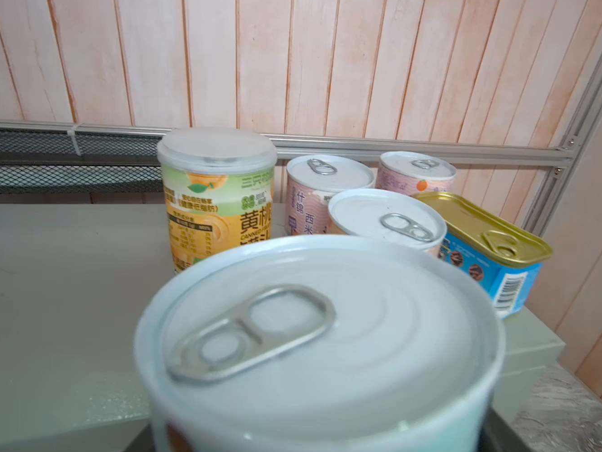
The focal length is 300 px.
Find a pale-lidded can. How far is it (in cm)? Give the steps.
Pixel: (410, 172)
Endpoints: (378, 167), (453, 181)
Span in pixels = √((453 - 378)² + (181 - 167)²) = 76 px
Real span ≈ 6.9 cm
Depth = focal length × real span / span in pixels = 300 × 6.9 / 76 = 27.2 cm
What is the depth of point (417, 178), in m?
0.272
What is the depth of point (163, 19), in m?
0.384
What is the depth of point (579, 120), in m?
0.637
